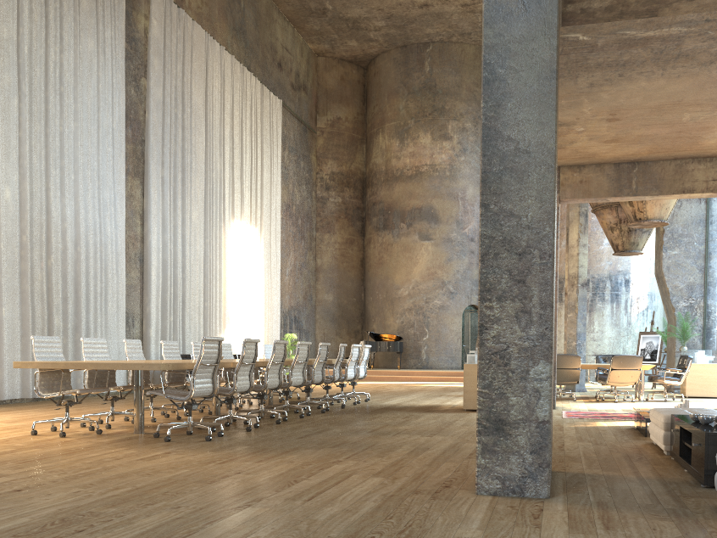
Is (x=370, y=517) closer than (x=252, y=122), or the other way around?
(x=370, y=517)

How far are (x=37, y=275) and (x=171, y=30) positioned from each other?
732cm

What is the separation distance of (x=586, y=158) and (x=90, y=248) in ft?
29.0

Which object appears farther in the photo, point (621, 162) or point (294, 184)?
point (294, 184)

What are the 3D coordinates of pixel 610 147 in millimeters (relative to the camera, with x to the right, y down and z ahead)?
(3616, -1714, 11072)

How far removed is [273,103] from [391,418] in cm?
1567

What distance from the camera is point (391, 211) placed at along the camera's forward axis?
27.0 m

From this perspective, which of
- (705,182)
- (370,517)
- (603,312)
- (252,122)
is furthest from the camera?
(603,312)

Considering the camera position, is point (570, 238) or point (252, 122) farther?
point (252, 122)

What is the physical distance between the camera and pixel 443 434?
7844 mm

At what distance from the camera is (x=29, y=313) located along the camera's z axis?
12.2m

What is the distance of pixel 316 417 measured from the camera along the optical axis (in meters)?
9.81

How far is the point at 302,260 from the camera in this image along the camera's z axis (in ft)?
85.7

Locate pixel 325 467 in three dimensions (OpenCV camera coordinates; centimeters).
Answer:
(-25, 149, 547)

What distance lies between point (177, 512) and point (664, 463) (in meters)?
3.97

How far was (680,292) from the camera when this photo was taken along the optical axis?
17.5 metres

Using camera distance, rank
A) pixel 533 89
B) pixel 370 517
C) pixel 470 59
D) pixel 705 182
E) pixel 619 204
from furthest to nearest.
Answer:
1. pixel 470 59
2. pixel 619 204
3. pixel 705 182
4. pixel 533 89
5. pixel 370 517

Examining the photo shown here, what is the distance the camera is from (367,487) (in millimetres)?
4665

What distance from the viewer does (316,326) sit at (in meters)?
27.3

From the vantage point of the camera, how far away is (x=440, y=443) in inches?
279

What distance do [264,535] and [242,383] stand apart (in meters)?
4.94

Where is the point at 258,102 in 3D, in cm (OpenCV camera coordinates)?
(-287, -469, 2228)

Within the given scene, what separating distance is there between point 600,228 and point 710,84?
16774 millimetres
